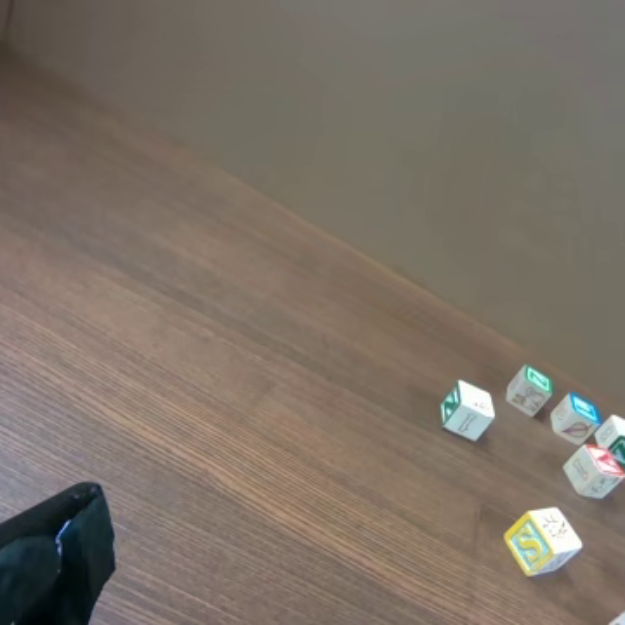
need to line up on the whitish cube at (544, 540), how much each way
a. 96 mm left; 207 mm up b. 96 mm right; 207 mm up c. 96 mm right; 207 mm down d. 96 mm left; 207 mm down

c

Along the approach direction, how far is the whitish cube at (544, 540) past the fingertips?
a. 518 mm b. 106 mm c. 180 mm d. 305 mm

c

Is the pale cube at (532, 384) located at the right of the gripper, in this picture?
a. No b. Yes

b

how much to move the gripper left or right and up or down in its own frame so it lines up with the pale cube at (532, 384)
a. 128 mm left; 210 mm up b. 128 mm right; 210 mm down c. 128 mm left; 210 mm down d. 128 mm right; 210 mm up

b

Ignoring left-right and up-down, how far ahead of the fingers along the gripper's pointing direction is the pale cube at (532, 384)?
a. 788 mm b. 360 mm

b

